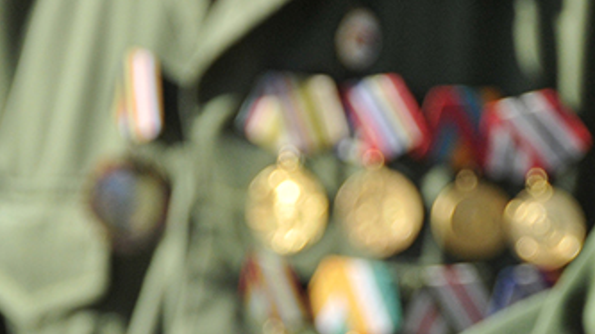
Input: Estimate depth: the striped ribbon at x=293, y=113. Use centimetres.
Output: 65.0
Input: For this image, determine the depth of the military medal at x=377, y=184. Use centimetres.
Output: 65.2
Input: Please report the distance between the lens and the pocket flap. Use centimetres.
Output: 69.4
Input: How far does the camera sit from the spot at pixel x=56, y=193? Use centimetres.
Output: 70.0
Input: Determine whether the spot at pixel x=258, y=229 is located at a distance greater than 200 centimeters from the camera. Return a boolean.
Output: False
Input: Give me the range from the camera to the spot at pixel x=469, y=49. Use centimetres.
Output: 65.0
Input: Depth to the spot at pixel x=340, y=124, please. Use centimetres.
Output: 65.2
Input: The military medal at x=377, y=184 and the striped ribbon at x=293, y=113: distance? Use centimetres.
Output: 4.5
